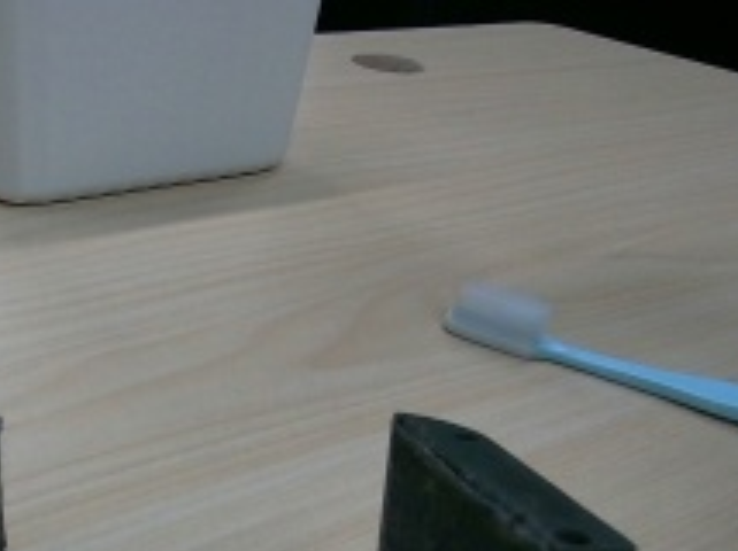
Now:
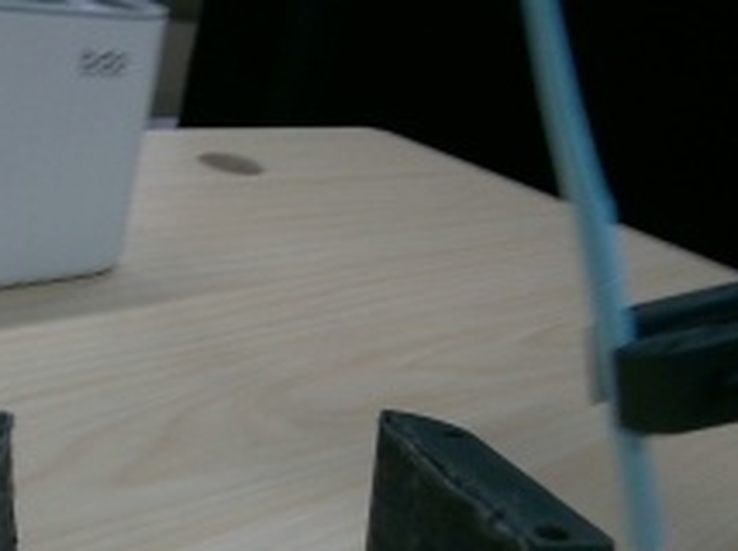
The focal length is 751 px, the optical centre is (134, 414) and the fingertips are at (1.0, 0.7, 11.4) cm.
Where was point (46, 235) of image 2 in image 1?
[216, 129]
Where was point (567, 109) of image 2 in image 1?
out of view
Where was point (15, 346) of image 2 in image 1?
[189, 239]
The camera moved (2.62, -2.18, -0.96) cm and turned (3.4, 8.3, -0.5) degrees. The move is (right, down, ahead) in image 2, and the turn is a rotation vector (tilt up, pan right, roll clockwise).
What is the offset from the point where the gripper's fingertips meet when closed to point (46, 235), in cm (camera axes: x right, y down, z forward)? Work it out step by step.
Match in image 1: (216, 129)
Lens distortion: small
Corrected for the turn = (216, 129) rotated by (-3.4, -8.3, 0.5) degrees = (109, 181)
Parallax in x = 109 - 46 = 63 px
Pixels from centre = 109 - 134 = -25 px
Depth = (focal length * move right - pixels from centre * move ahead) / parallax = (751 * 2.62 - (-25) * (-0.96)) / 63 = (1967.62 - 24) / 63 = 1943.62 / 63 = 30.9 cm
Right of the camera = (x - centre x) * depth / focal length = (46 - 134) * 30.9 / 751 = -3.6 cm
Down from the camera = (y - centre y) * depth / focal length = (235 - 414) * 30.9 / 751 = -7.4 cm
Offset = (right, down, depth) - fingertips = (-3.6, -7.4, 30.9) - (1.0, 0.7, 11.4) = (-4.6, -8.1, 19.5) cm
Between the fingers? no
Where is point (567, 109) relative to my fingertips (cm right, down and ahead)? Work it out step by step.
Match in image 1: out of view, so can't triangulate
Estimated depth ≈ 16.6 cm
Right of the camera = (x - centre x) * depth / focal length = (567 - 134) * 16.6 / 751 = 9.6 cm
Down from the camera = (y - centre y) * depth / focal length = (109 - 414) * 16.6 / 751 = -6.7 cm
Offset = (right, down, depth) - fingertips = (9.6, -6.7, 16.6) - (1.0, 0.7, 11.4) = (8.6, -7.4, 5.2) cm
Between the fingers? no
